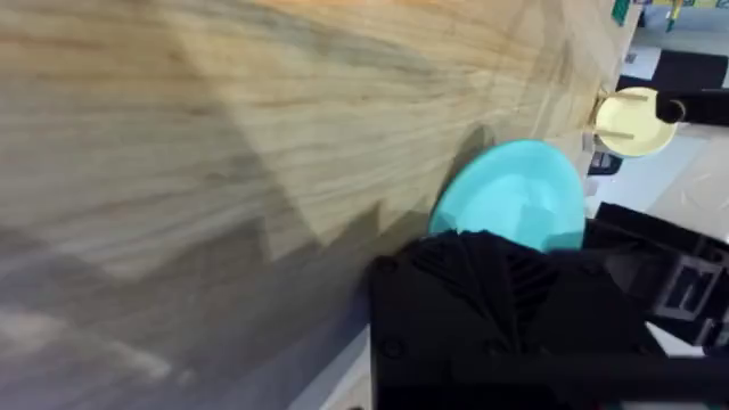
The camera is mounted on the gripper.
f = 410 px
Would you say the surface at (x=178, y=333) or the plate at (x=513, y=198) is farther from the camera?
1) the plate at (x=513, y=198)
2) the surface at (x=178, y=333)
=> 1) the plate at (x=513, y=198)
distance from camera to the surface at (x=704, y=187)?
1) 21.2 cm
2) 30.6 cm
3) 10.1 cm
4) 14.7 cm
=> 2) 30.6 cm
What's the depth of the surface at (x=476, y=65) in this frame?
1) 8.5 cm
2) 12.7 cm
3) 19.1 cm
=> 3) 19.1 cm
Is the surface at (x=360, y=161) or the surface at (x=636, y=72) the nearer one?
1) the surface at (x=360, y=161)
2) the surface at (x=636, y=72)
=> 1) the surface at (x=360, y=161)
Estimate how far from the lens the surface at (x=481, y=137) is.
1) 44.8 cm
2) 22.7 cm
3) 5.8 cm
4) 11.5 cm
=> 2) 22.7 cm
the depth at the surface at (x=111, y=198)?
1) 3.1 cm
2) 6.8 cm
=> 2) 6.8 cm
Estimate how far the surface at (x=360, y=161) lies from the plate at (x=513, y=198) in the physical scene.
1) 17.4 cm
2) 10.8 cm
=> 2) 10.8 cm
